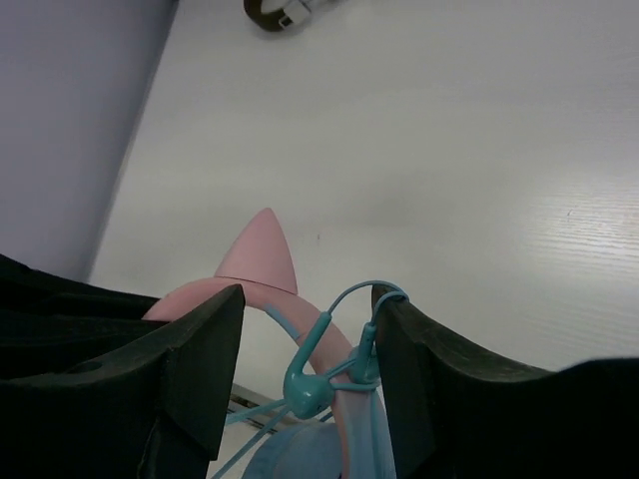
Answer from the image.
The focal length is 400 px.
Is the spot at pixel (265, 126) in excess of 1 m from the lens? no
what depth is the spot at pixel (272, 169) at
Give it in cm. Its depth is about 51.7 cm.
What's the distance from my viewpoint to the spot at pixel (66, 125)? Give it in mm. Its depth is about 661 mm.
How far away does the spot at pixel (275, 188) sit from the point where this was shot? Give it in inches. It's 19.9 in away.
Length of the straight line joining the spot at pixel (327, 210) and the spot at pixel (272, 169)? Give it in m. Straight line: 0.109 m.
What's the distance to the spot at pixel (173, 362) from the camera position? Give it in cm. It's 8.1 cm away.
